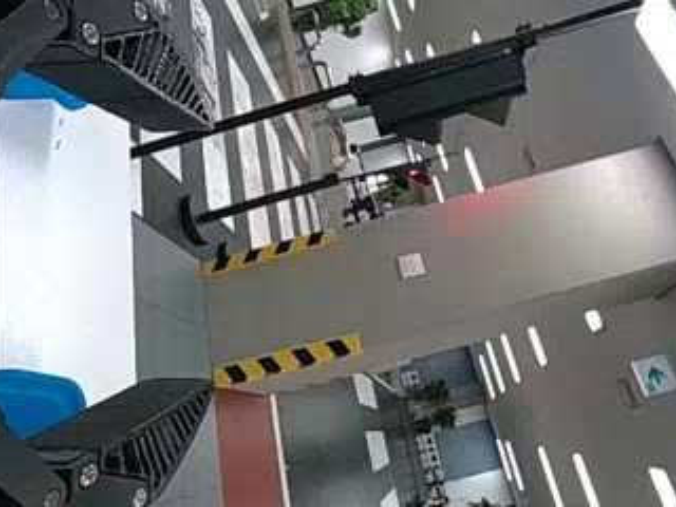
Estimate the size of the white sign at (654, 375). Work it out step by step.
True size ≈ 24.8 cm
Endpoints: (638, 383), (673, 368)
Size in the image = √((673 - 638)² + (383 - 368)²) = 38 px
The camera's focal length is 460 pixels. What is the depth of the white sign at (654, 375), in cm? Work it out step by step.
Depth = focal length × true size / size in the image = 460 × 24.8 / 38 = 300.2 cm
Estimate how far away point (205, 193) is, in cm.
304.4
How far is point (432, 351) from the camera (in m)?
2.920
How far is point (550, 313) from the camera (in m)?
2.736
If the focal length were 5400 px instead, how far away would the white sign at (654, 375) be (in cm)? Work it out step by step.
Depth = focal length × true size / size in the image = 5400 × 24.8 / 38 = 3524.2 cm
